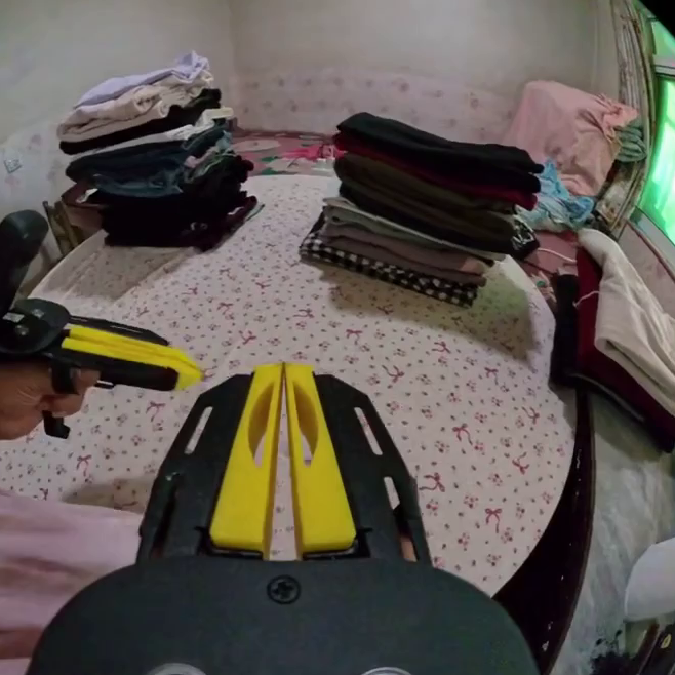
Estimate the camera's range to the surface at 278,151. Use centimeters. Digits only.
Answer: 190.2
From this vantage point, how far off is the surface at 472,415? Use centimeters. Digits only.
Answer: 42.6
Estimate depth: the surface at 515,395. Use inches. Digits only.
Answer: 18.2
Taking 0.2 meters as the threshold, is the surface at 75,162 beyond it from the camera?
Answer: Yes.
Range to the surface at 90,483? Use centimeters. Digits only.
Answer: 27.2
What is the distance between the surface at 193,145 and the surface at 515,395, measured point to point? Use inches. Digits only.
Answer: 33.4
